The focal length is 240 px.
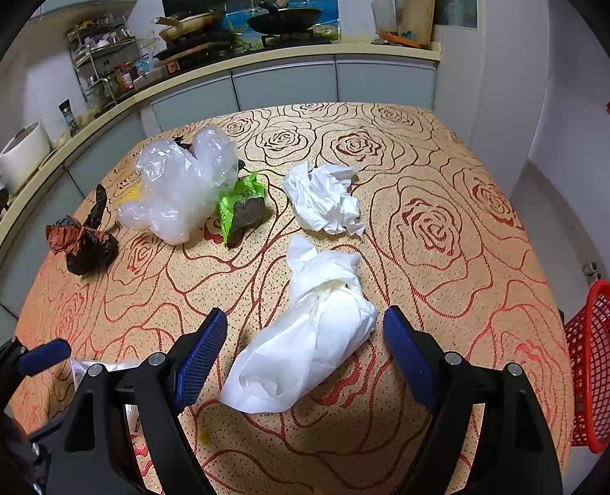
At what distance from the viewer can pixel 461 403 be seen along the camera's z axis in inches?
1.86

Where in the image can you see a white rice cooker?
[19,153]

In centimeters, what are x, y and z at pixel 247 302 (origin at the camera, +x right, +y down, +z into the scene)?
(-3.7, 3.6, 14.8)

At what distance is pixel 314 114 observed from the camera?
347mm

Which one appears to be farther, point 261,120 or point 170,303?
point 261,120

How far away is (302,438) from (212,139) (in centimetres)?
20.0

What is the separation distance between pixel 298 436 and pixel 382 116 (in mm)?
402

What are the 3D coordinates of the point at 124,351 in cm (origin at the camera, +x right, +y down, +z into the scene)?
(-13.4, 7.7, 12.8)

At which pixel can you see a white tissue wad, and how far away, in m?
[307,344], 0.093 m

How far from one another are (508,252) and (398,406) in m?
0.150

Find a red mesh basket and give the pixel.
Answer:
(591, 363)

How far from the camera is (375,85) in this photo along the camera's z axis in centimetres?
68.1

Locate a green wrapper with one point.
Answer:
(241, 207)

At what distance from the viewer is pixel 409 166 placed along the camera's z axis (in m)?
0.227

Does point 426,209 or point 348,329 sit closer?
point 348,329

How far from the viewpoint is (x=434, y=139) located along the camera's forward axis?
0.268 metres

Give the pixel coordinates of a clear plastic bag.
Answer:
(178, 188)

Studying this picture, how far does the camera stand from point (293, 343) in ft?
0.310

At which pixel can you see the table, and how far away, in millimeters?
(443, 212), 180 millimeters

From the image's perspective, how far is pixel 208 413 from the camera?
10.3cm

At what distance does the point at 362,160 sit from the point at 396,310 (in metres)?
0.179

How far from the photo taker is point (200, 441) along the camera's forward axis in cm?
9.1

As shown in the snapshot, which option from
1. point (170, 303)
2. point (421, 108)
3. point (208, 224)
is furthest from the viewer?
point (421, 108)
